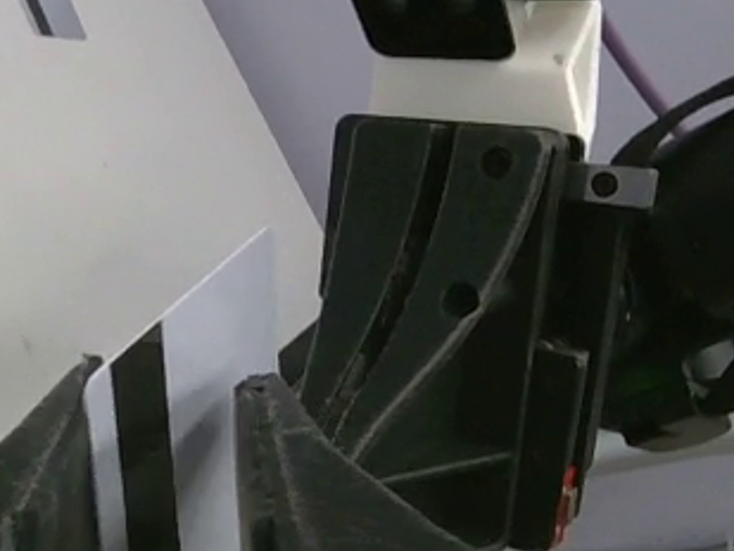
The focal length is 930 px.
Prompt: How much extra depth does the spot at <229, 229> have over the spot at <421, 15>?
Response: 42.7 centimetres

Prompt: Give me the range from the camera to the spot at <195, 537>.
Response: 15.1 centimetres

Prompt: Is it the spot at <105, 48> or the spot at <374, 473> that's closer to the camera?
Response: The spot at <374, 473>

Prompt: In this picture, how far from the camera is the spot at <545, 148>?
Response: 21.1 centimetres

Prompt: Guess how far the spot at <530, 3> is from the lens.
Response: 23.6 centimetres

